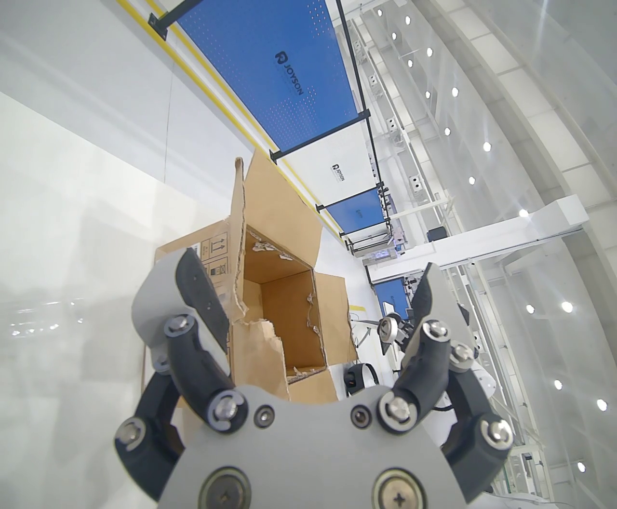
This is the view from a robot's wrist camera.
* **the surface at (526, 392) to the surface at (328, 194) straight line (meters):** 8.18
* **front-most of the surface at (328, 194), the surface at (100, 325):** surface at (100, 325)
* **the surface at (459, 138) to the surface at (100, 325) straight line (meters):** 9.60
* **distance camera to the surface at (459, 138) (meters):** 7.41
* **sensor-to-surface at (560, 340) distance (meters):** 5.82
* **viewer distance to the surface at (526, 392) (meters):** 6.18
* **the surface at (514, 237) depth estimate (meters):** 5.71
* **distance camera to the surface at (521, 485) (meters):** 5.48
